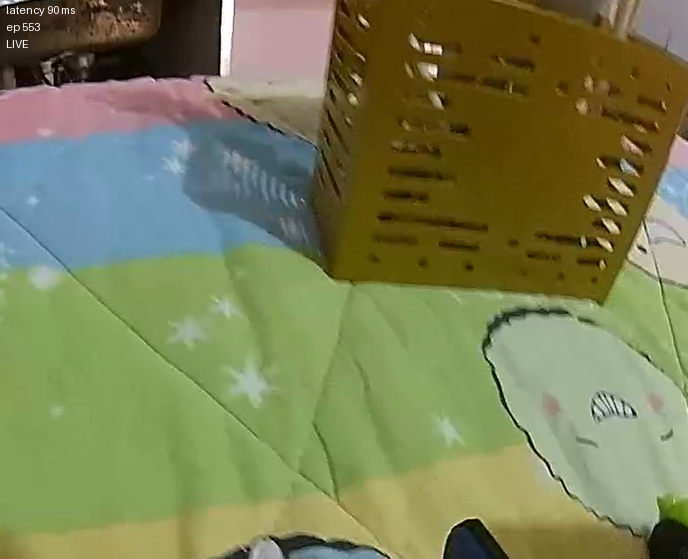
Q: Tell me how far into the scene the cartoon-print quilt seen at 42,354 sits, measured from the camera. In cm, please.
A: 17.8
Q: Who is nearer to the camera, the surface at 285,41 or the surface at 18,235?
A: surface at 18,235
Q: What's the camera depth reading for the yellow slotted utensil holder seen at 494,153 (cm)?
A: 21.9
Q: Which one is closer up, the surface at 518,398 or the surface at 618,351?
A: surface at 518,398
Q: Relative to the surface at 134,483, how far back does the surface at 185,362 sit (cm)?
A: 4.0
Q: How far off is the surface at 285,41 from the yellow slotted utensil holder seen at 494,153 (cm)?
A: 105.3
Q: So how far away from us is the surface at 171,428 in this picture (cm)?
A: 16.8
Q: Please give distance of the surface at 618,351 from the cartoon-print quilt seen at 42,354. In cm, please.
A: 24.6
